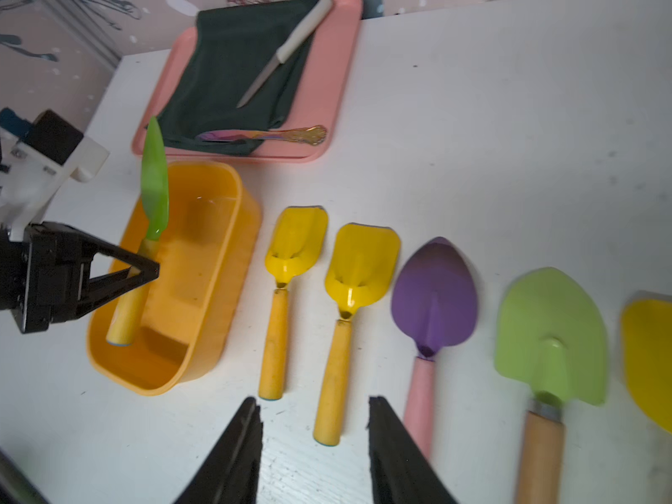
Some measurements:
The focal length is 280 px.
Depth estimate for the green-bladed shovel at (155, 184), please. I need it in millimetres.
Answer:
Roughly 263 millimetres from the viewpoint.
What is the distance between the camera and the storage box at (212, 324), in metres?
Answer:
Approximately 0.281 metres.
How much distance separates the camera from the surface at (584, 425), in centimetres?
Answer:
Looks like 23.3 centimetres.
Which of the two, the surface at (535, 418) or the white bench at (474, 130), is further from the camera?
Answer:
Looks like the white bench at (474, 130).
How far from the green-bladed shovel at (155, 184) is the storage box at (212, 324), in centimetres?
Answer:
They're about 14.2 centimetres apart.
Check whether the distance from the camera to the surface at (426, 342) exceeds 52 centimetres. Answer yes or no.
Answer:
no
